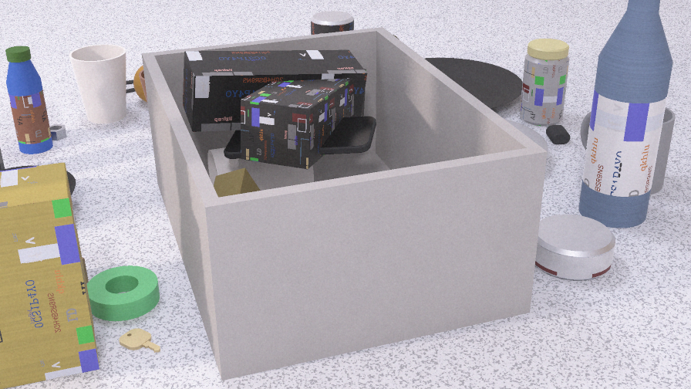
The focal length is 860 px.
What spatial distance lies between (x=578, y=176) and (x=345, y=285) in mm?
465

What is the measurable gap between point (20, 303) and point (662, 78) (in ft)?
2.160

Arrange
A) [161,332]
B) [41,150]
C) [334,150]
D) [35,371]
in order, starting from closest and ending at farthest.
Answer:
[35,371]
[161,332]
[334,150]
[41,150]

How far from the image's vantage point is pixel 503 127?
2.611 feet

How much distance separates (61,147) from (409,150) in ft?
1.608

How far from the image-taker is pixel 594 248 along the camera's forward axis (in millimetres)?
864

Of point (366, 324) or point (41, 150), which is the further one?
point (41, 150)

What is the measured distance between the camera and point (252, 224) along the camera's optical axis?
0.684m

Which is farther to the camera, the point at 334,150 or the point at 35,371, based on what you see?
the point at 334,150

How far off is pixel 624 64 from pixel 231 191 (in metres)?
0.424

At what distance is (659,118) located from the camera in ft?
3.013

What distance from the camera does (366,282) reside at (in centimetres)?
74.7

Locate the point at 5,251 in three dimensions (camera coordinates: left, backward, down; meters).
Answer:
(0.269, -0.680, 0.045)

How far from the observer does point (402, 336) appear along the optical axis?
788mm

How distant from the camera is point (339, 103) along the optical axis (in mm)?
946

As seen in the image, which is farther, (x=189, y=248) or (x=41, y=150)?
(x=41, y=150)

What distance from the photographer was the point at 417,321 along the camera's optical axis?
30.91 inches

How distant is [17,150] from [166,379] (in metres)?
0.562

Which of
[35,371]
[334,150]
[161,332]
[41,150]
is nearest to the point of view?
[35,371]

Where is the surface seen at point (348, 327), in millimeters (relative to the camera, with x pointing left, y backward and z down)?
(-2, -762, 118)

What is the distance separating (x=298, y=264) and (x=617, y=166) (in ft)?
1.350

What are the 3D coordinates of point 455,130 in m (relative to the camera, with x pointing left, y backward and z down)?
(-0.114, -0.893, -0.066)

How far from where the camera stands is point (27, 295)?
2.306 ft
